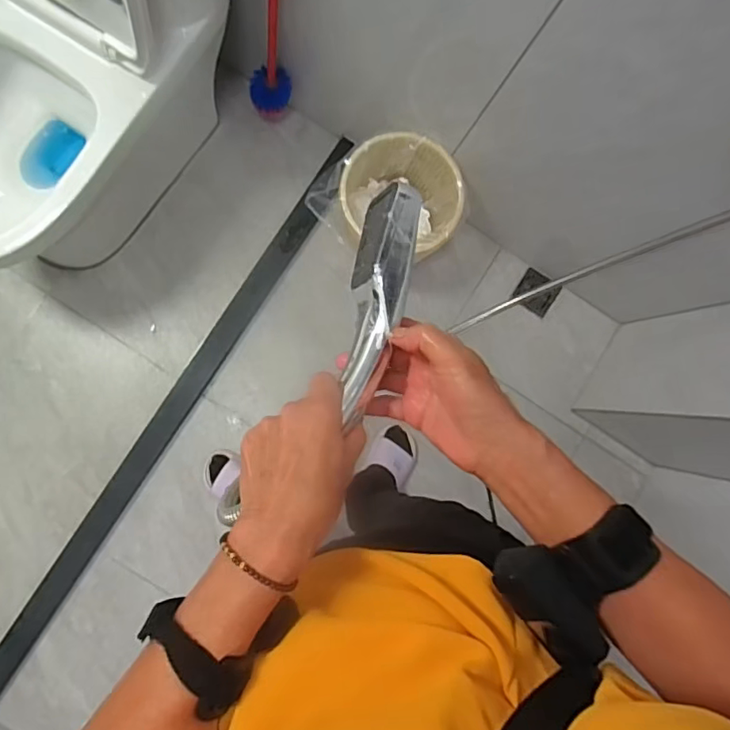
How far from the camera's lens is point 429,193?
3.929 feet

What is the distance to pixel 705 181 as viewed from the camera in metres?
0.804

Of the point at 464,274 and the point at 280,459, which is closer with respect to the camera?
the point at 280,459

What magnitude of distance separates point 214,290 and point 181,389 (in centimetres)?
24.1

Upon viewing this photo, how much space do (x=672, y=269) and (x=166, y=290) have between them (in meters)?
1.054

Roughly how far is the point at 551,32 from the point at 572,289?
2.305ft

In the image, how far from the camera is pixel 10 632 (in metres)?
1.143

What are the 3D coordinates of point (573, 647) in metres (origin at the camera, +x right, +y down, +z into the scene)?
(0.121, 0.166, 0.340)

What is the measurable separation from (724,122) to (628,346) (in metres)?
0.581

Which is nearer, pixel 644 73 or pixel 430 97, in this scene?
pixel 644 73

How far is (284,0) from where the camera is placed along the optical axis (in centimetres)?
105.6

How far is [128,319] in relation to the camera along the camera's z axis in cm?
122.4

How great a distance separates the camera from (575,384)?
1390 millimetres

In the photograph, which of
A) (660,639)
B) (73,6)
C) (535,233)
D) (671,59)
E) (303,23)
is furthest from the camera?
(535,233)

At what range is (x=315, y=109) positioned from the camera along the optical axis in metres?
1.262

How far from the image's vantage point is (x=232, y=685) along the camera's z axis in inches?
11.76

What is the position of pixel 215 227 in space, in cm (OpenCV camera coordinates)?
(-36.2, -32.8, 127.1)

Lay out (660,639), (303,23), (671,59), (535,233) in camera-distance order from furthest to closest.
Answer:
1. (535,233)
2. (303,23)
3. (671,59)
4. (660,639)

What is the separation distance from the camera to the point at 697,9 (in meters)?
0.630

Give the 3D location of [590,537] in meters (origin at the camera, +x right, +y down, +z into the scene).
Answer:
(0.129, 0.100, 0.335)

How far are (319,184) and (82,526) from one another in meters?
0.929

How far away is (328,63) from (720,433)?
1072 mm

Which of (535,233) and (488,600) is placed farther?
(535,233)
